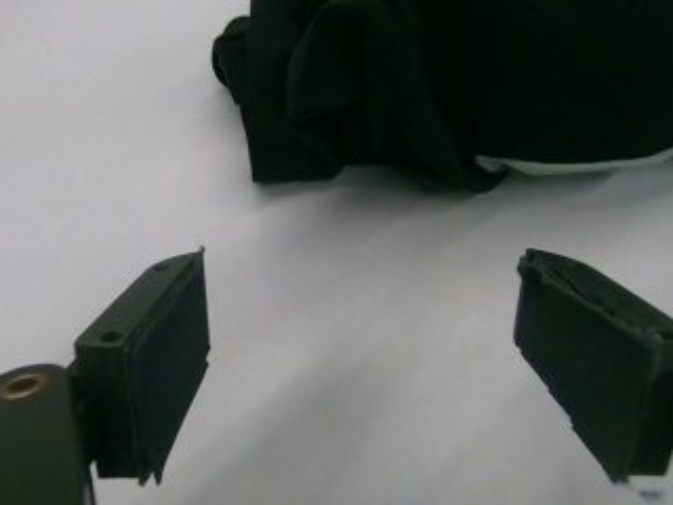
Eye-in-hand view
the depth at the point at (144, 346)?
a: 0.019 metres
b: 0.068 metres
c: 0.036 metres
d: 0.127 metres
b
I'd like to know the distance between the point at (144, 346) and the point at (518, 211).
a: 0.090 metres
b: 0.164 metres
b
Distance of the point at (518, 211) from the lens?
a: 0.191 metres
b: 0.288 metres
c: 0.435 metres
a
What distance separates the point at (301, 163) from the camera?
a: 0.092 metres
b: 0.045 metres
c: 0.385 metres
d: 0.189 metres
d
Determine whether the point at (457, 72) is located at a distance greater than 0.12 metres from the camera.
a: Yes
b: No
a
distance from camera to the point at (518, 156)?
a: 0.295 metres
b: 0.495 metres
c: 0.105 metres
d: 0.176 metres
d
